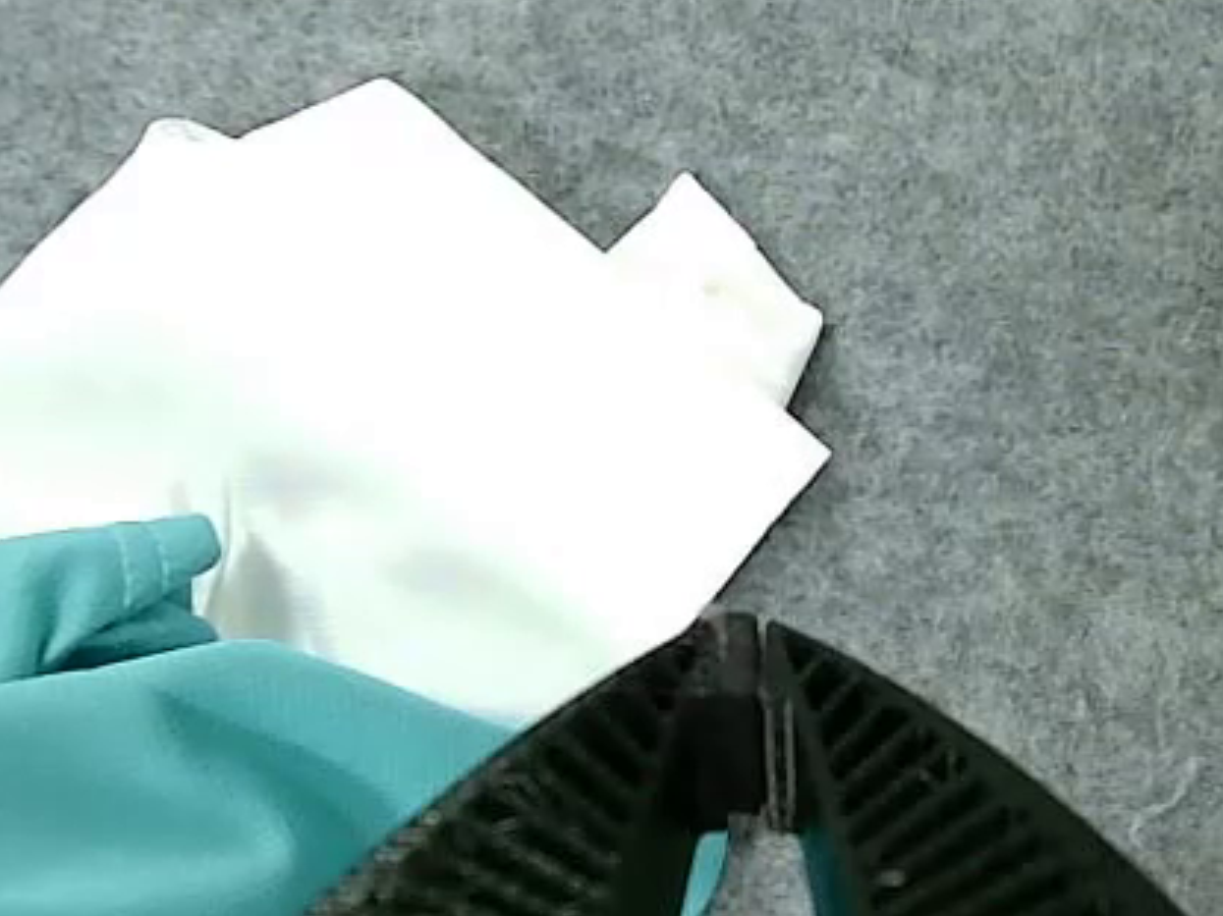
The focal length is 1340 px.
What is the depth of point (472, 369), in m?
0.23
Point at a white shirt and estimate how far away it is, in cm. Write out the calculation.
Position in the image: (408, 437)
Endpoints: (4, 281), (794, 496)
Span in pixels = √((794 − 4)² + (496 − 281)²) = 819 px
Real span ≈ 14.1 cm
Distance = focal length × real span / span in pixels = 1340 × 14.1 / 819 = 23.1 cm
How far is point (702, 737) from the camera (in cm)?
12.1
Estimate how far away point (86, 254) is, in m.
0.23
